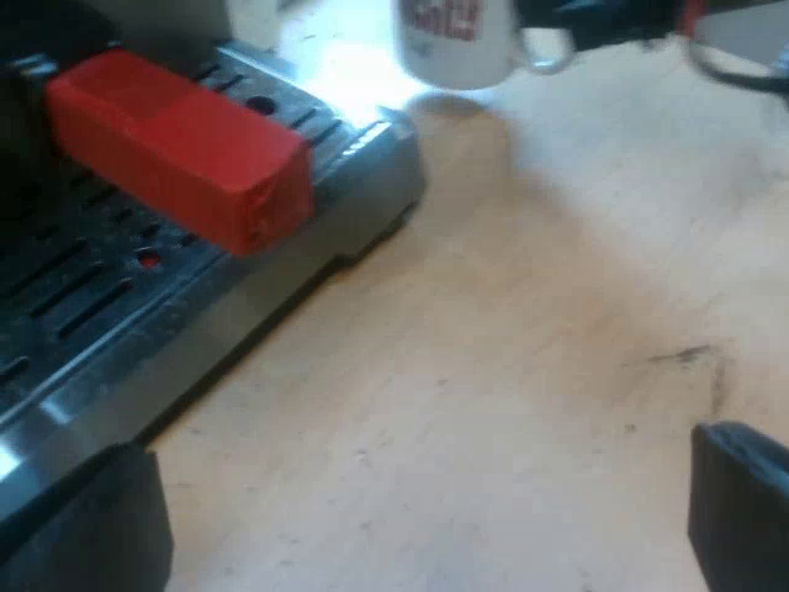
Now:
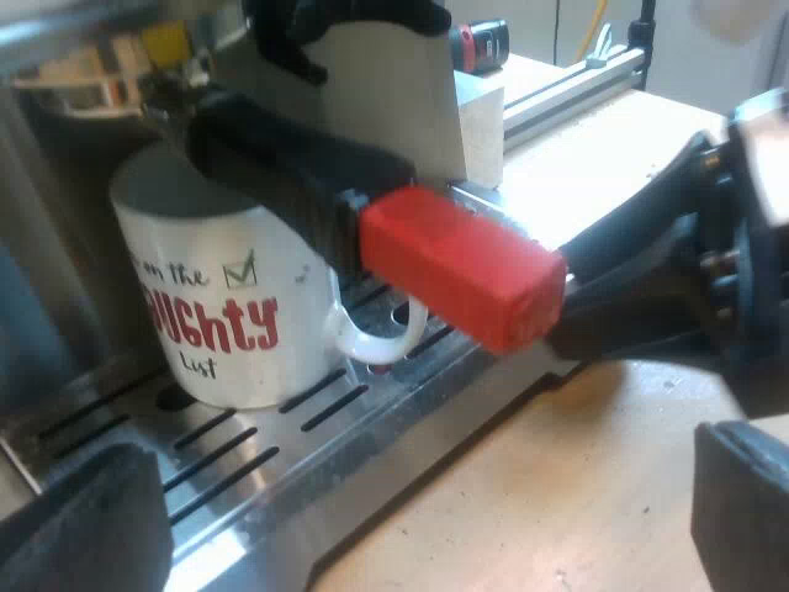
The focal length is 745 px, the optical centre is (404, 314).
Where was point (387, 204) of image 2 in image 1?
[81, 73]
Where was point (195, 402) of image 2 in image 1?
out of view
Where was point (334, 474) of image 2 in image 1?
[101, 383]
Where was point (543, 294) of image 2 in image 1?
[284, 184]
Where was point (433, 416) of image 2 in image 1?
[213, 310]
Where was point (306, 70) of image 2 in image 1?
out of view
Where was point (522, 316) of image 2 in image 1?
[258, 213]
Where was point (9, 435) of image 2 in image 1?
out of view
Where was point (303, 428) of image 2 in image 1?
[57, 335]
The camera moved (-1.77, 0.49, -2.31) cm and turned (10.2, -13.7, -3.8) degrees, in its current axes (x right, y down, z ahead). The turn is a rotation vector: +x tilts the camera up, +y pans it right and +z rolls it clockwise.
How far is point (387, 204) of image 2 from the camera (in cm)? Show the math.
Same point in image 1: (81, 73)
Lens distortion: small
Corrected for the turn = (81, 73) rotated by (-10.2, 13.7, 3.8) degrees = (295, 211)
Shift in x = 295 - 387 = -92 px
Pixels from centre = 295 - 404 = -109 px
Depth = (focal length * move right - pixels from centre * move ahead) / shift = (745 * (-1.77) - (-109) * (-2.31)) / (-92) = (-1318.65 - 251.79) / (-92) = -1570.44 / (-92) = 17.1 cm
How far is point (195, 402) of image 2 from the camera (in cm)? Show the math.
Same point in image 1: out of view, so can't triangulate
Depth: about 32.8 cm
